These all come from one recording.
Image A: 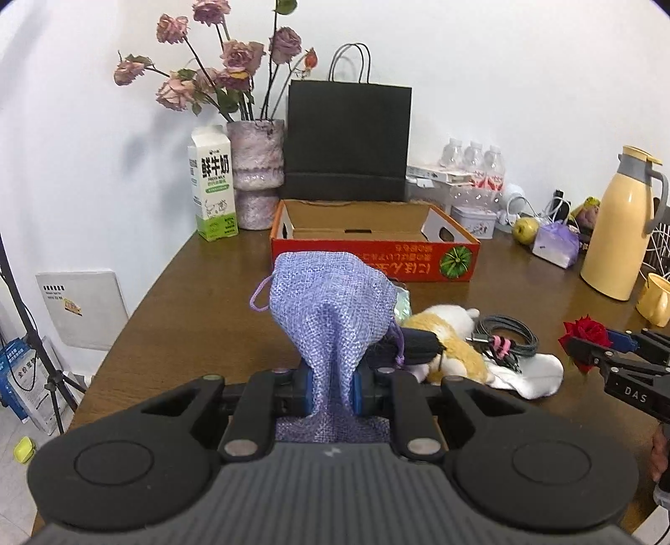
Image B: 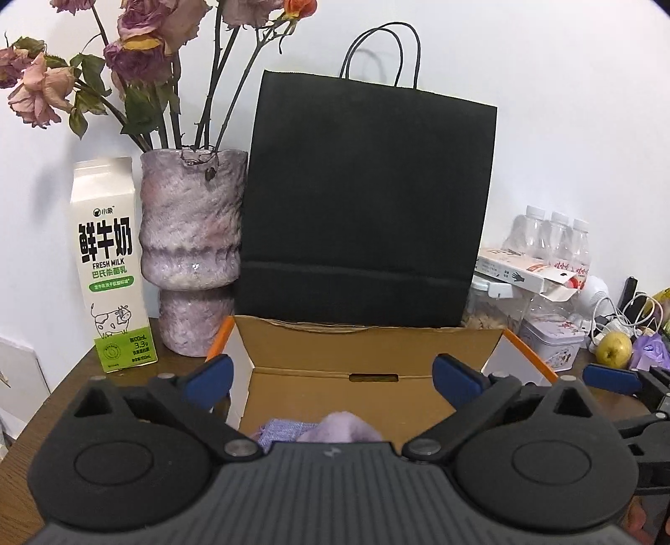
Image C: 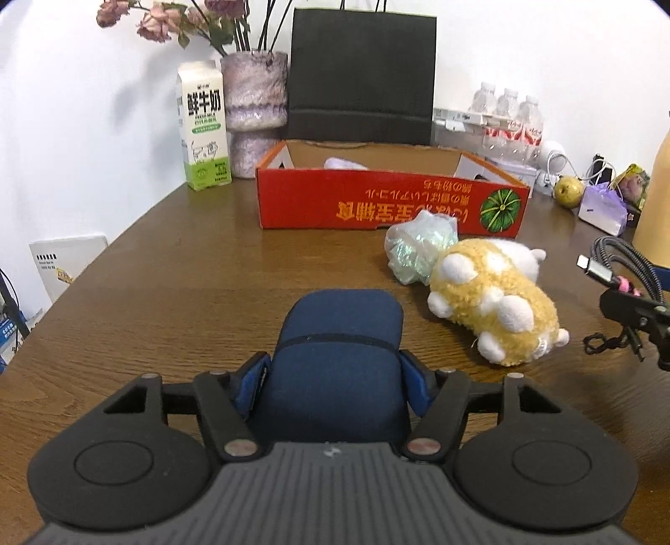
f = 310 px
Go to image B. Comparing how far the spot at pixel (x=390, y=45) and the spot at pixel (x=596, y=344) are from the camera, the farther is the spot at pixel (x=596, y=344).
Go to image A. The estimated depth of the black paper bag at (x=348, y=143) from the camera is 59.9 centimeters.
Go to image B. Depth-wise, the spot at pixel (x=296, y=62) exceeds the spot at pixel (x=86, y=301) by 9.2 centimeters.
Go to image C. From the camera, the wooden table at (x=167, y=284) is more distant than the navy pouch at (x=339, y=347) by 12.3 centimeters.
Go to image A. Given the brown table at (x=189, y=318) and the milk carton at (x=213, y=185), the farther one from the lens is the milk carton.
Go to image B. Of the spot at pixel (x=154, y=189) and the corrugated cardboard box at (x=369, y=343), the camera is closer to the spot at pixel (x=154, y=189).
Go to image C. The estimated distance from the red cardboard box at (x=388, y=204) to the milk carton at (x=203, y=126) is 34.7 centimeters.
